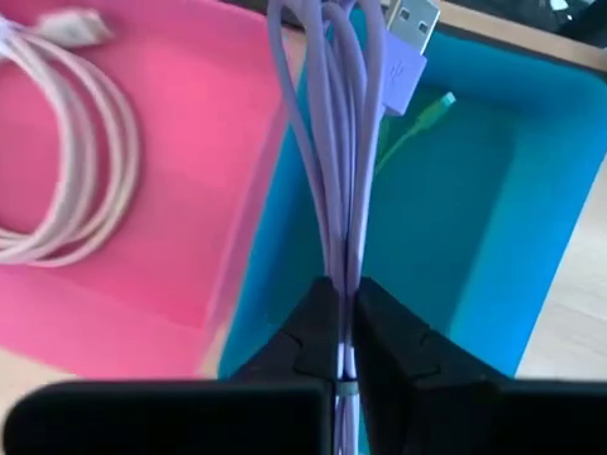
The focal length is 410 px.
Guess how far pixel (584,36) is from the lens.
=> Its depth is about 21.3 cm.
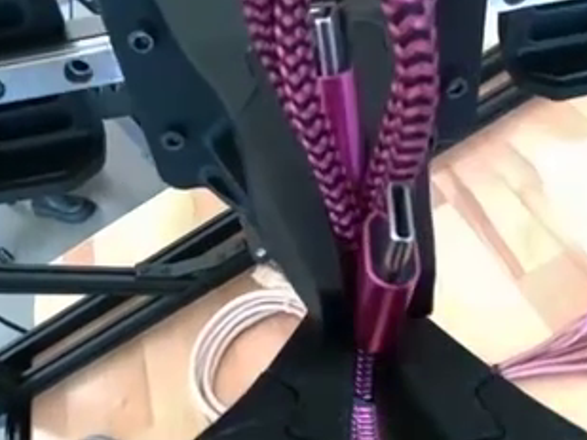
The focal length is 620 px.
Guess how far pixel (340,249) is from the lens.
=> Its depth is about 9.1 cm.
